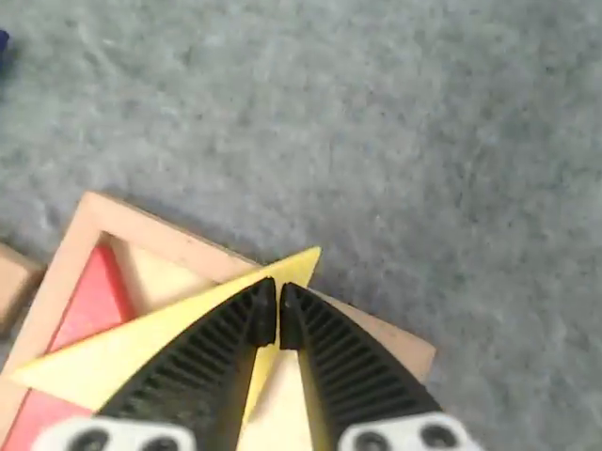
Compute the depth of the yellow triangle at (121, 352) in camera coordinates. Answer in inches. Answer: Maybe 5.0 in.
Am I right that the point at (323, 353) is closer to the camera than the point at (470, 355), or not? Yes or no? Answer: yes
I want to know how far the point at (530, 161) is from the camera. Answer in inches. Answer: About 5.8 in.
